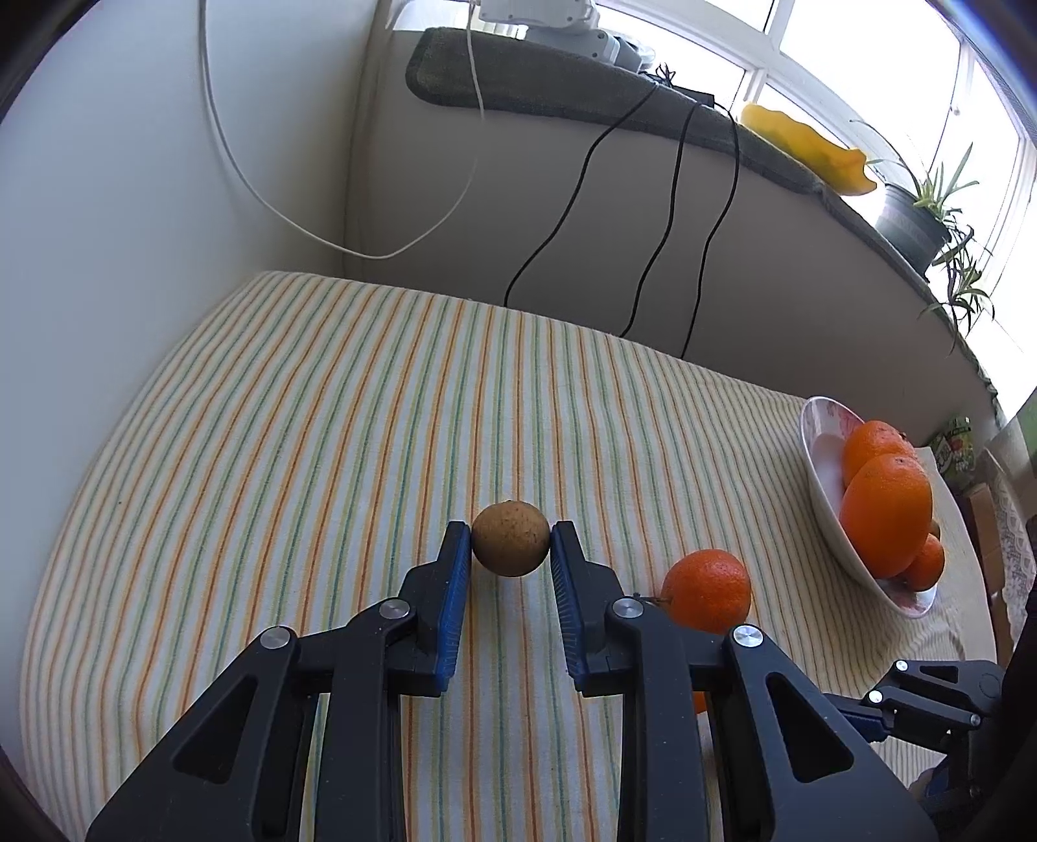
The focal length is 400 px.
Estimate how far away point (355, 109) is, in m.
0.263
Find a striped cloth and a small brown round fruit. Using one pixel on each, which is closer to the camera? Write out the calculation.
Striped cloth: at (300, 454), depth ~ 14.1 cm
Small brown round fruit: at (509, 533), depth ~ 11.5 cm
Comparison: 11.5 < 14.1
Closer to the camera: small brown round fruit
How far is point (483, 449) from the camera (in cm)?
16.5
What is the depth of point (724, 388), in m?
0.249
